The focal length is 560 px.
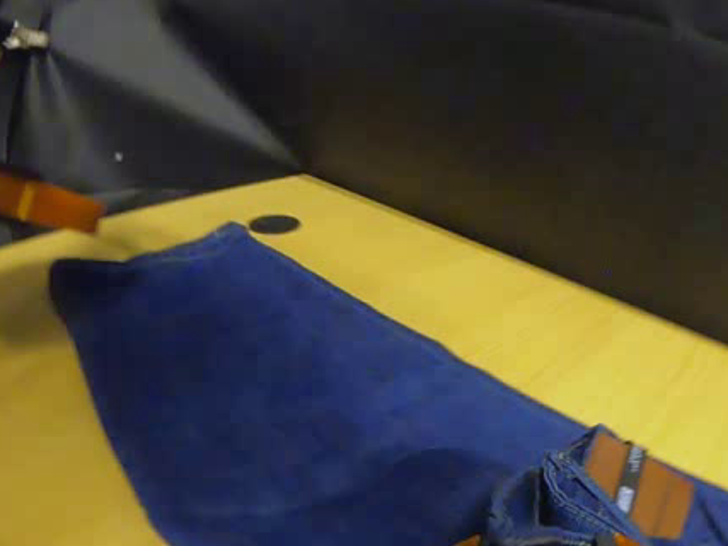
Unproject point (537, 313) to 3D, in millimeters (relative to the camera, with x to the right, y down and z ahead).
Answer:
(138, 36, 417)

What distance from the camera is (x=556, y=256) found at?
1.540 ft

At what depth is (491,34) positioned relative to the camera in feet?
1.32

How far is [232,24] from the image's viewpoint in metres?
0.64

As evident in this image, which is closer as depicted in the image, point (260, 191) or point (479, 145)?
point (479, 145)

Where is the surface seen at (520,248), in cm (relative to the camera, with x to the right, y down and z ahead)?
(14.6, -2.7, 49.6)

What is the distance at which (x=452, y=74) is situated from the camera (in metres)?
0.45

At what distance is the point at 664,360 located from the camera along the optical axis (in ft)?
1.16

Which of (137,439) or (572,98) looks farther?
(572,98)

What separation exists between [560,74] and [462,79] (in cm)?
9.6

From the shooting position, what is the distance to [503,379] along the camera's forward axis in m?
0.34

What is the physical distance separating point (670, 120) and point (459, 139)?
0.20 metres

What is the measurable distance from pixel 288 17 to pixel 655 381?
55.7cm

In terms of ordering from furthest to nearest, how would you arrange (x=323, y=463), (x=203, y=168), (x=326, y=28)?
(x=203, y=168) → (x=326, y=28) → (x=323, y=463)

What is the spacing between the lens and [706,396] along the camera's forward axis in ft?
1.01

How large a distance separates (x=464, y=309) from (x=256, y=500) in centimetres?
24.3

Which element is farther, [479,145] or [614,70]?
[479,145]

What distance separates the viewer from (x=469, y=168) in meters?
0.49

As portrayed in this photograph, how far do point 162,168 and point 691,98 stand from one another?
2.187ft

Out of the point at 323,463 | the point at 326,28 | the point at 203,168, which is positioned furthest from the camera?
the point at 203,168

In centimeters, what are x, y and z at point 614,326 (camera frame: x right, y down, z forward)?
(19.8, 4.8, 39.8)

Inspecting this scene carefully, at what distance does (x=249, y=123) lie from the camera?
2.333 ft

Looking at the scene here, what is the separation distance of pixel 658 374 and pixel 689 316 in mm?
92
